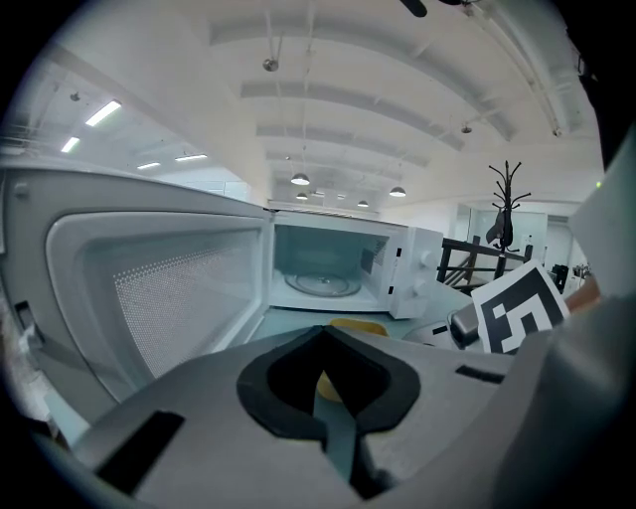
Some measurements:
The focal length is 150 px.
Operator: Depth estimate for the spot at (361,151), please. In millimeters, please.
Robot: about 3908 mm
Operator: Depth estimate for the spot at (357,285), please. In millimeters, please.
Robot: about 482 mm
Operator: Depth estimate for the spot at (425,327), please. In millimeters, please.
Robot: about 137 mm
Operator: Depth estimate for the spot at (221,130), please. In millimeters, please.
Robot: about 2160 mm
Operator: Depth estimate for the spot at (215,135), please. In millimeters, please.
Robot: about 2071 mm
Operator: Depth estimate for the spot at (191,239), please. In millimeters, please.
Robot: about 119 mm
